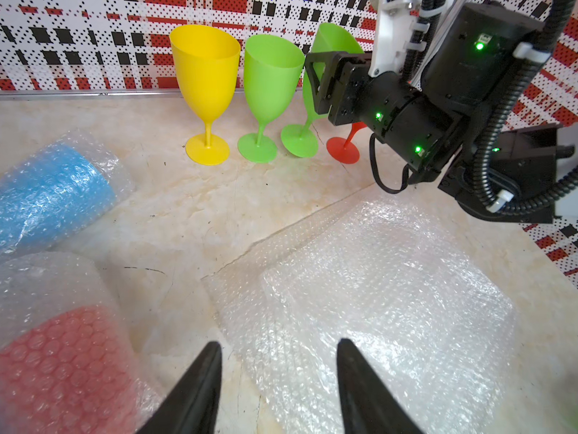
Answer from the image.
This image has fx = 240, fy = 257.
Q: What's the camera's distance to the flat sheets near [377, 293]? Don't use digits.
A: Thirty-six centimetres
Q: At what distance from the camera does point [307, 343] appear? Don't use digits.
A: Thirty centimetres
Q: Looking at this photo, what's the depth of point [292, 276]? Don't use digits.
A: Thirty-four centimetres
Q: Point [520, 372] is how far from the flat sheets near [377, 293]? Don't use digits.
A: Twenty-three centimetres
Q: Point [436, 266] and point [307, 343]: distance? Don't use digits.
A: Twenty-six centimetres
